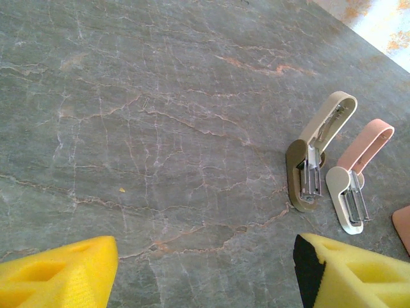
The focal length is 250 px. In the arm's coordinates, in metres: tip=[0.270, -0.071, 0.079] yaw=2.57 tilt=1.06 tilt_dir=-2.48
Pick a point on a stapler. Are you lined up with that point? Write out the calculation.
Stapler: at (356, 177)
Spot straight below the gripper: (145, 266)
Offset right in the picture: about 0.204 m
Offset up in the picture: about 0.092 m
Picture right, in the arm's axes = (cos(yaw), sin(yaw)) = (cos(2.57), sin(2.57)) = (-0.841, 0.541)
Picture up, in the arm's axes = (-sin(yaw), cos(yaw)) = (-0.541, -0.841)
Move = offset right * picture right + offset up * picture up = 0.204 * (-0.841, 0.541) + 0.092 * (-0.541, -0.841) = (-0.221, 0.033) m
Goal = tip + move = (0.270, -0.071) + (-0.221, 0.033) = (0.049, -0.038) m
Distance to move = sqrt((-0.221)^2 + 0.033^2) = 0.223 m
Lined up (within 0.02 m)? 0.223 >= 0.02, so no
